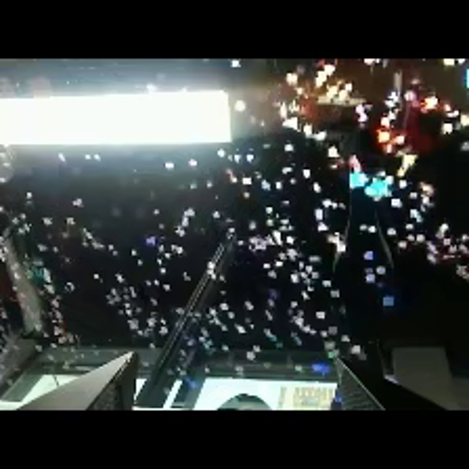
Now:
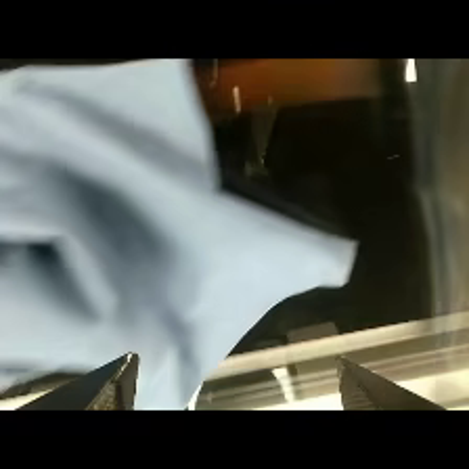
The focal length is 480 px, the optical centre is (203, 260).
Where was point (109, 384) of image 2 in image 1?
on the gripper
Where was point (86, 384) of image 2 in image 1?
on the gripper
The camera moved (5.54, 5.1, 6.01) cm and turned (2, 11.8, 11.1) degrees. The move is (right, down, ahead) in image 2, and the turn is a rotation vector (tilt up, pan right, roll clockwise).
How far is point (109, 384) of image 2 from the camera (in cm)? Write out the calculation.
Match in image 1: it moves with the camera, so can't triangulate
Depth by eye ~ 16.3 cm
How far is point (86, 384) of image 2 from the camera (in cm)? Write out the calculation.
Match in image 1: it moves with the camera, so can't triangulate
Depth by eye ~ 15.7 cm
